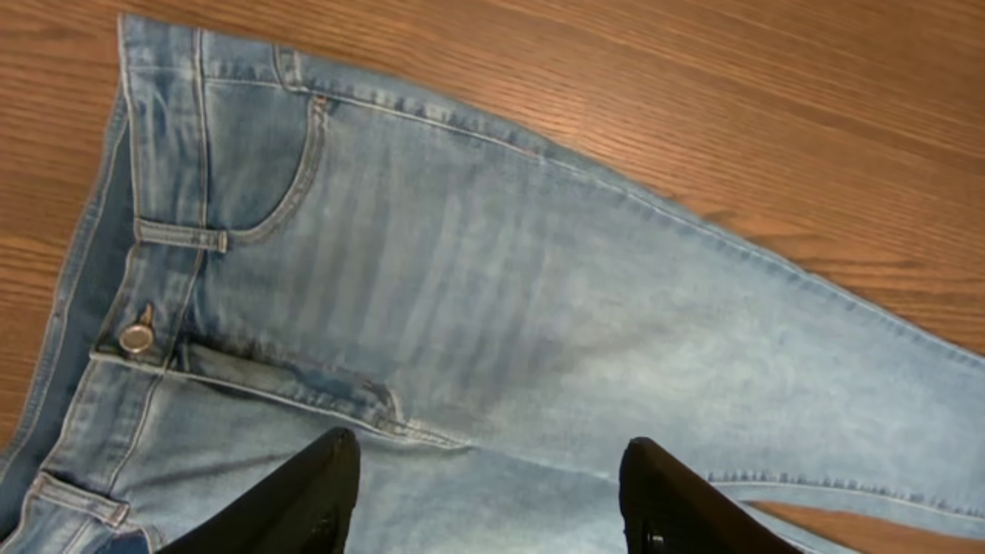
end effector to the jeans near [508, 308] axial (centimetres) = 23.9
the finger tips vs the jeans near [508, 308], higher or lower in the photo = lower
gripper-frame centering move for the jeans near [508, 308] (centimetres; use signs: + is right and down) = [1.0, 10.3]
